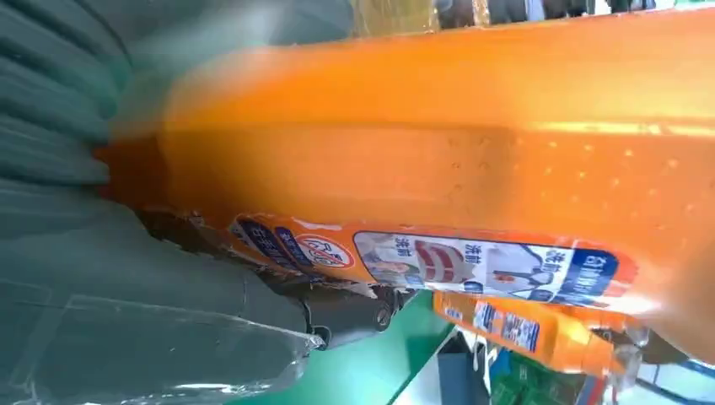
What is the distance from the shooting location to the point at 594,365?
19.16 inches

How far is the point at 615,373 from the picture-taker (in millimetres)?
491

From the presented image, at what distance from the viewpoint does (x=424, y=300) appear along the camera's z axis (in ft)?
2.00

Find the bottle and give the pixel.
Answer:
(473,143)

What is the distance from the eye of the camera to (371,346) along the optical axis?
0.53m

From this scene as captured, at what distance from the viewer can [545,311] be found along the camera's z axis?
516mm

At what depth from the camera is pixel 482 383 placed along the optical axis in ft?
2.18
